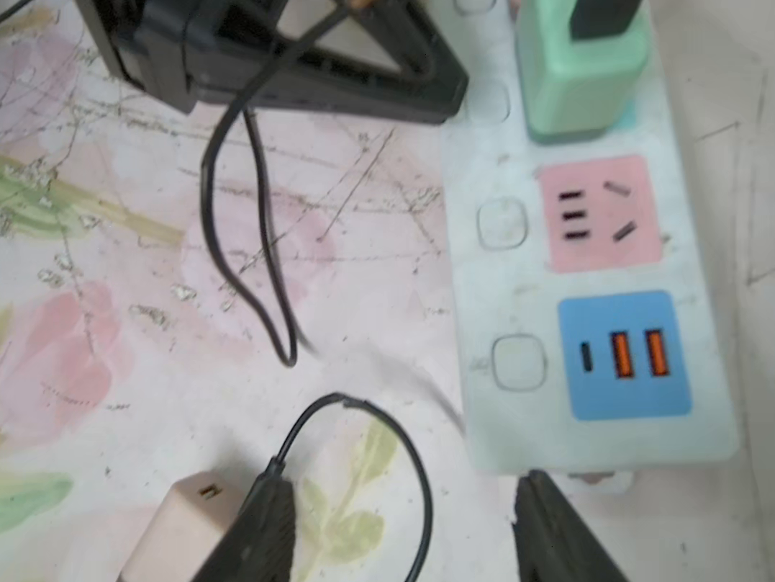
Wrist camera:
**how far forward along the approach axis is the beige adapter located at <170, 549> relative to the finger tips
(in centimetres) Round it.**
approx. 4 cm

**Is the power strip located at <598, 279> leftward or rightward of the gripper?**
right

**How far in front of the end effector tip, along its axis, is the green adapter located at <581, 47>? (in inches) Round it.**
approx. 3 in

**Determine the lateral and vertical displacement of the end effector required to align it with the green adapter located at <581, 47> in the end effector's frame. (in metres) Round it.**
right by 0.05 m, up by 0.07 m

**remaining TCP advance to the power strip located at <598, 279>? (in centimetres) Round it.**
approx. 7 cm

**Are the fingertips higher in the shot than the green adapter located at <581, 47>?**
no

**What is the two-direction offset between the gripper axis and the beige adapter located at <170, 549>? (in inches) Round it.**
left by 3 in, down by 3 in

